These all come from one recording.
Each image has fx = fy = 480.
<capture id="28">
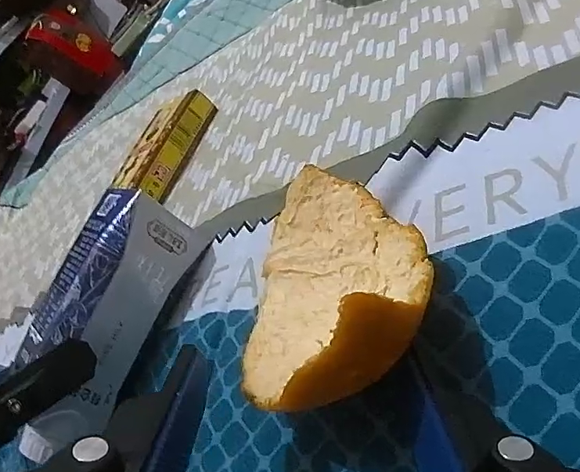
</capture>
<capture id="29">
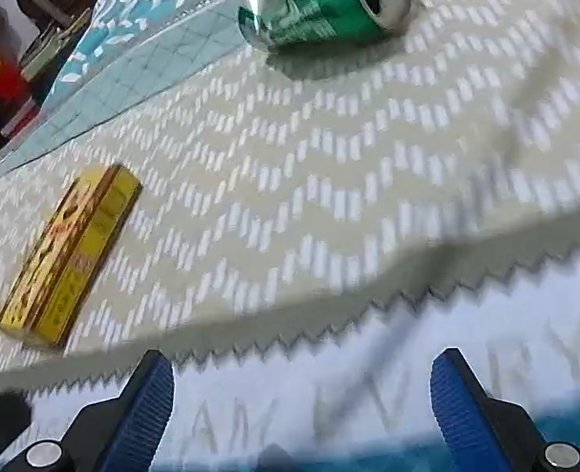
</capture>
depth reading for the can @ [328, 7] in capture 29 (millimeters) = 239
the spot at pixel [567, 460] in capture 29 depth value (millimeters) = 69
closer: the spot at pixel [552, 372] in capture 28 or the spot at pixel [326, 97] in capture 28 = spot at pixel [552, 372] in capture 28
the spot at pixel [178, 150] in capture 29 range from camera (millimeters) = 312
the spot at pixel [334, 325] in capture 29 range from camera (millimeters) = 160
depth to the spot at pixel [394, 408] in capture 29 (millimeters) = 132
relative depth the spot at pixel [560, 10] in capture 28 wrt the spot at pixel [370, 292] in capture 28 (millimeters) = 45
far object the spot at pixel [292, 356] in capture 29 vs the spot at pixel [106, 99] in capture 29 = spot at pixel [106, 99] in capture 29
